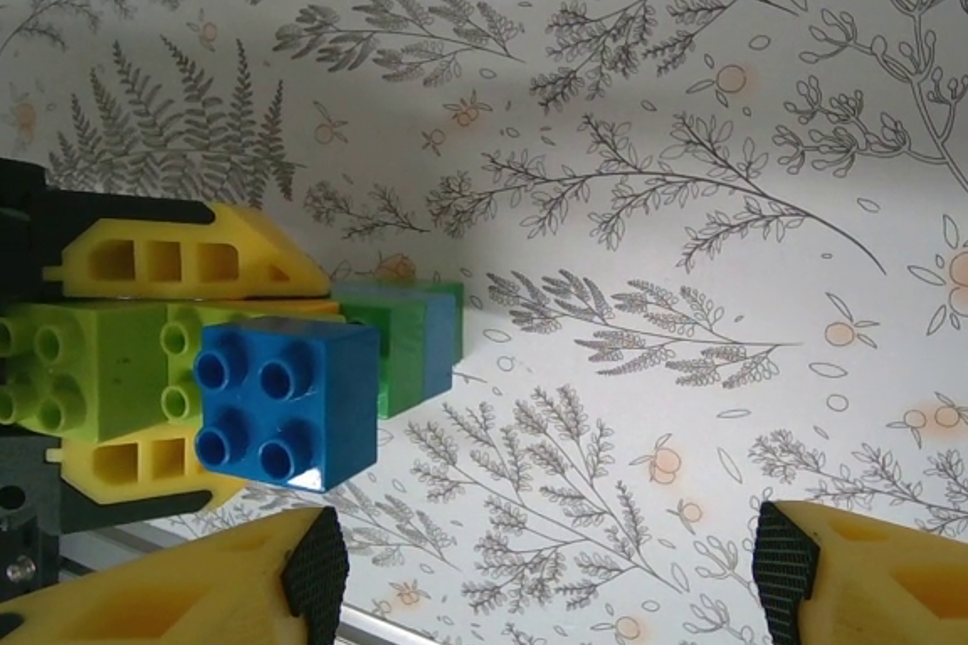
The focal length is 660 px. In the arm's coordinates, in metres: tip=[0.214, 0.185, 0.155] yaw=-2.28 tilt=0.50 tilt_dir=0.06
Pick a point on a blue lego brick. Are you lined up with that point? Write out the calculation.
Blue lego brick: at (289, 385)
Where the gripper would land: (691, 352)
Offset right in the picture ≈ -0.065 m
Offset up in the picture ≈ 0.013 m (measured in the arm's xy plane; from this camera angle, the point appears below the landing spot)
Picture right, in the arm's axes = (cos(yaw), sin(yaw)) = (cos(-2.28), sin(-2.28)) = (-0.651, -0.759)
Picture up, in the arm's axes = (-sin(yaw), cos(yaw)) = (0.759, -0.651)
Move = offset right × picture right + offset up × picture up = -0.065 × (-0.651, -0.759) + 0.013 × (0.759, -0.651) = (0.052, 0.041) m
New position = tip + move = (0.214, 0.185) + (0.052, 0.041) = (0.266, 0.226) m
Length of the move = √(0.052² + 0.041²) = 0.066 m
Lined up (within 0.02 m)? 0.066 ≥ 0.02, so no
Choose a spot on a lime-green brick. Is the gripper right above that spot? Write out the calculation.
Lime-green brick: at (88, 368)
Where the gripper would land: (691, 352)
Offset right in the picture ≈ -0.122 m
Offset up in the picture ≈ 0.013 m (measured in the arm's xy plane; from this camera angle, the point appears below the landing spot)
Picture right, in the arm's axes = (cos(yaw), sin(yaw)) = (cos(-2.28), sin(-2.28)) = (-0.651, -0.759)
Picture up, in the arm's axes = (-sin(yaw), cos(yaw)) = (0.759, -0.651)
Move = offset right × picture right + offset up × picture up = -0.122 × (-0.651, -0.759) + 0.013 × (0.759, -0.651) = (0.089, 0.084) m
New position = tip + move = (0.214, 0.185) + (0.089, 0.084) = (0.303, 0.269) m
Length of the move = √(0.089² + 0.084²) = 0.122 m
Lined up (within 0.02 m)? 0.122 ≥ 0.02, so no
